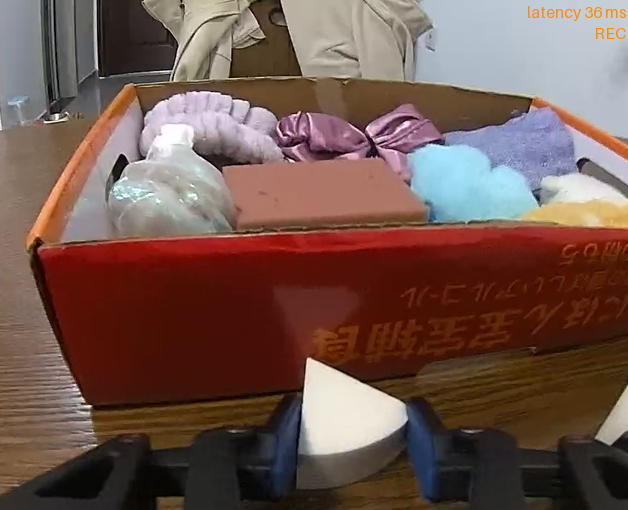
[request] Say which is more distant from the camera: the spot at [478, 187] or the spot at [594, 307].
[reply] spot at [478, 187]
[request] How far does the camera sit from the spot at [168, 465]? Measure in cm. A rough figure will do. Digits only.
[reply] 9
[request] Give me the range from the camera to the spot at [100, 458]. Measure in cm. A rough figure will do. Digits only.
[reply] 9
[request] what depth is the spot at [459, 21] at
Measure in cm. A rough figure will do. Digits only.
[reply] 148
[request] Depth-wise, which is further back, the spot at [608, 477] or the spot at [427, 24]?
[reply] spot at [427, 24]
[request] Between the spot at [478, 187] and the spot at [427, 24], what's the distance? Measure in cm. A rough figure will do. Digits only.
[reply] 87
